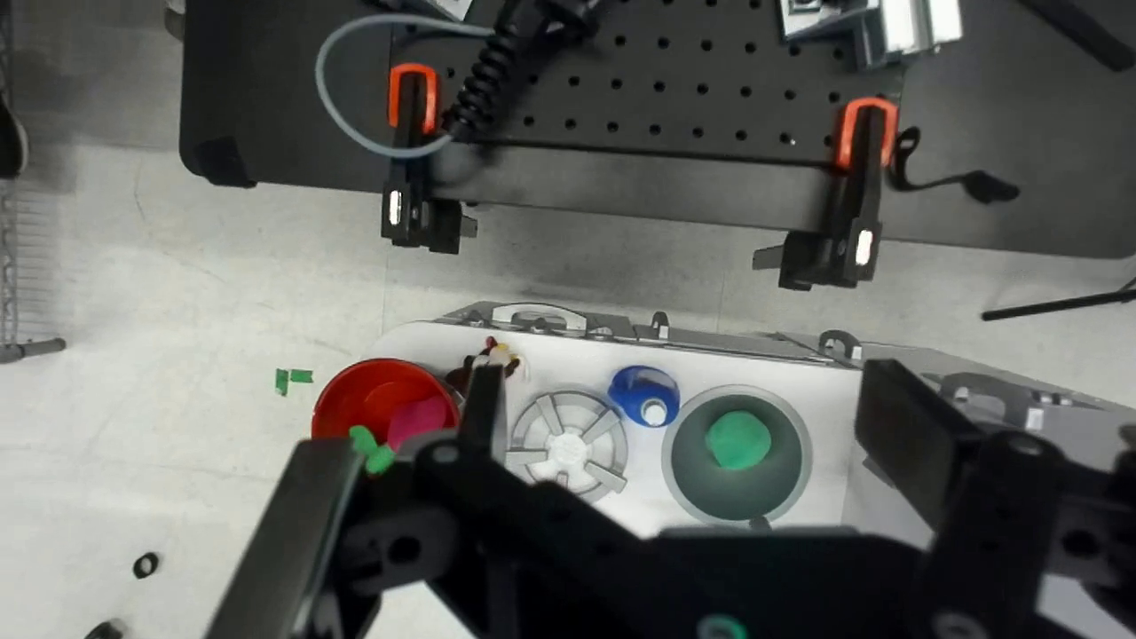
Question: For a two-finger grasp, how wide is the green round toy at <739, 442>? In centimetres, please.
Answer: 7 cm wide.

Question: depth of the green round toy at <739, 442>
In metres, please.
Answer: Somewhere near 0.74 m.

